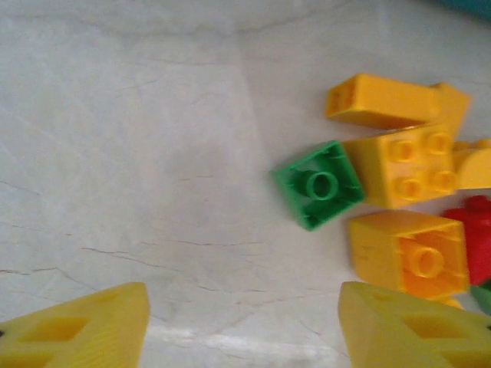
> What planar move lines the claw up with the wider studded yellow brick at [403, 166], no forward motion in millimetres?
67 mm to the right, 24 mm up
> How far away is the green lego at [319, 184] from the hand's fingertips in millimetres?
approximately 74 mm
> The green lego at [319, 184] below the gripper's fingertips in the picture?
no
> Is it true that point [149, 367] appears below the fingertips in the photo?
yes
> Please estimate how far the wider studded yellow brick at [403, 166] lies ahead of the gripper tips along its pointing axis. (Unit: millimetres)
approximately 48 mm
